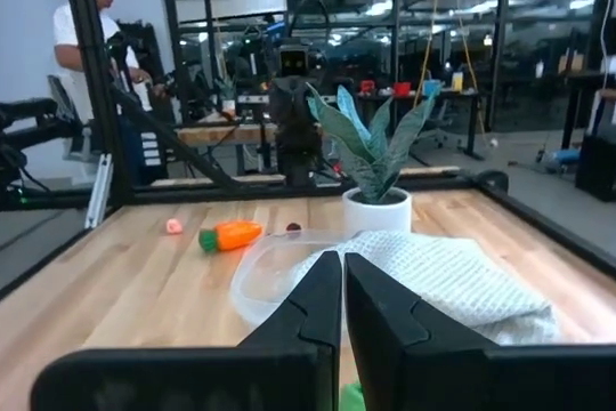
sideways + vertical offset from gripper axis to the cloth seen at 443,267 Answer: You'd move 11.8 centimetres right and 13.4 centimetres down.
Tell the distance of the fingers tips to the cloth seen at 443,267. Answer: Something like 29.1 centimetres.
